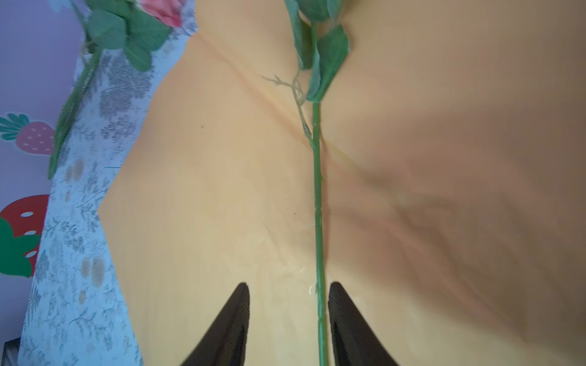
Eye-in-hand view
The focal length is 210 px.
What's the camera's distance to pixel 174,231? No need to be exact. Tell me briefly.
Maybe 22 cm.

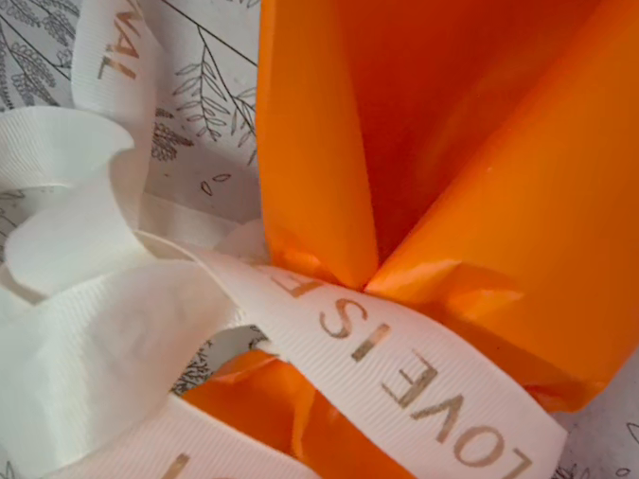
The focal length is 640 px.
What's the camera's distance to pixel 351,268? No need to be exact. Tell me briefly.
Maybe 12 cm.

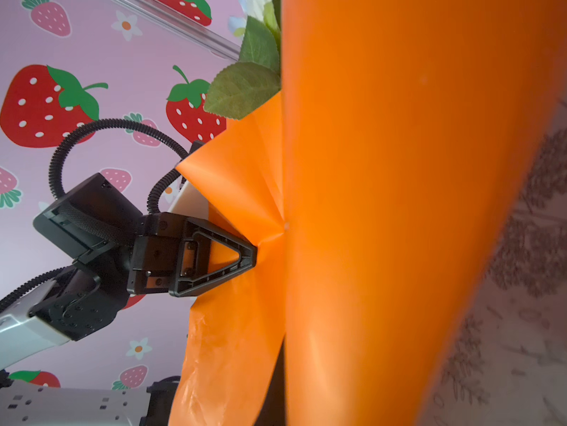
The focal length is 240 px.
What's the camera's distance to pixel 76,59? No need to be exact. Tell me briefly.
Maybe 60 cm.

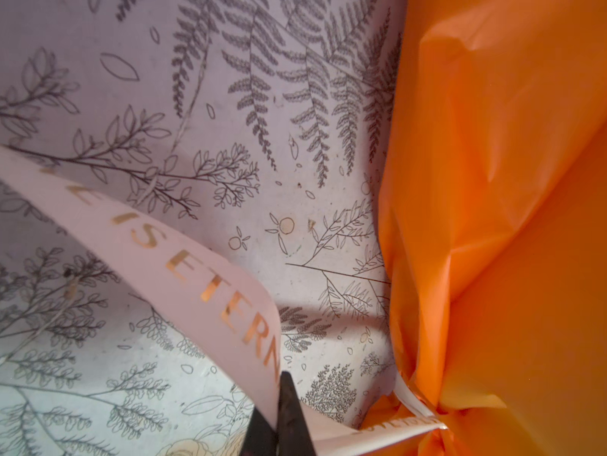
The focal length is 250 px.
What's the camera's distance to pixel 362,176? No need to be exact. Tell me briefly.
Maybe 15 cm.

